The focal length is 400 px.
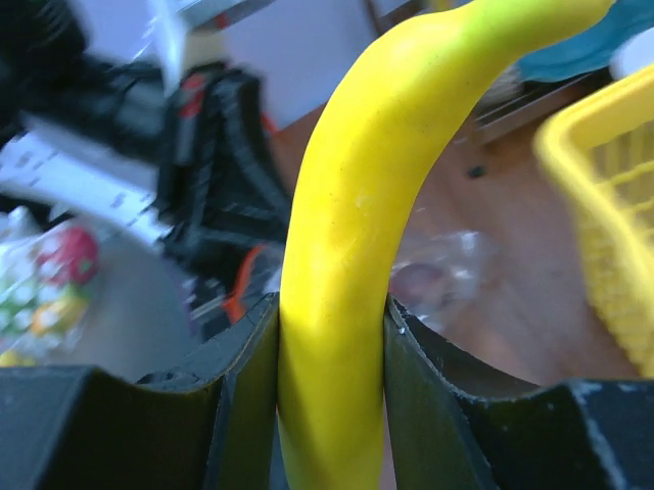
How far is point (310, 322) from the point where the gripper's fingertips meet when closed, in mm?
37

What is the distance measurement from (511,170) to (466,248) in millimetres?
117

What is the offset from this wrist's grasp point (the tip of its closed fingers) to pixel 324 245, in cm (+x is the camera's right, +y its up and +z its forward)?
(-0.2, 2.0, -3.9)

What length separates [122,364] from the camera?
2.078ft

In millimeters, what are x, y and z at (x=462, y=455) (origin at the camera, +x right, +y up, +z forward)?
(18, -30, 58)

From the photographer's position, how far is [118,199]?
0.459 meters

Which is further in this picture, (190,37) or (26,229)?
(26,229)

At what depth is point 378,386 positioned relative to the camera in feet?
0.403

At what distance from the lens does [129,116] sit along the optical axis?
23.7 centimetres

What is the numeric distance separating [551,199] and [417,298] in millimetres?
191

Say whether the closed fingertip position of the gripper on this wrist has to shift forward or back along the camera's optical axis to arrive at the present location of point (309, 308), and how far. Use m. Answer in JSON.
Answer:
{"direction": "back", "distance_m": 0.036}

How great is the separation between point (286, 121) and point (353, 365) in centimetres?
69.9

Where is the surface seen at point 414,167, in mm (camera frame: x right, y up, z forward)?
(22, 23, 109)

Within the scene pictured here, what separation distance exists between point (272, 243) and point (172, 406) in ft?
0.760

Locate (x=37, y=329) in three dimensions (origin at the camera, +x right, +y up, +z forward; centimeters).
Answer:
(-50.1, -13.1, 66.7)

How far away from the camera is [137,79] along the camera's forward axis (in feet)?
0.791

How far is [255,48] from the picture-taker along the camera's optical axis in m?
0.637

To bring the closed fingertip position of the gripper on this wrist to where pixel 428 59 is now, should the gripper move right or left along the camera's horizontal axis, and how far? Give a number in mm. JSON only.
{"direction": "right", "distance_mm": 24}

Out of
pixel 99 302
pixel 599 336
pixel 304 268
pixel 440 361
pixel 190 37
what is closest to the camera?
pixel 440 361

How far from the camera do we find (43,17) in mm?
190

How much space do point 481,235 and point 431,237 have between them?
2.35 inches

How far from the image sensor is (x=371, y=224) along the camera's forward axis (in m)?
0.110

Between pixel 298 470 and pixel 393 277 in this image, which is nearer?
pixel 298 470

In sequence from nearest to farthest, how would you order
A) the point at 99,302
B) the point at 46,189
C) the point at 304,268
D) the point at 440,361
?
1. the point at 440,361
2. the point at 304,268
3. the point at 46,189
4. the point at 99,302

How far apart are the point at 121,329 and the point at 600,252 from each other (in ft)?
2.255

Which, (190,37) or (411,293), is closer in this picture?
(190,37)

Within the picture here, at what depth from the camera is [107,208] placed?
45.5 centimetres
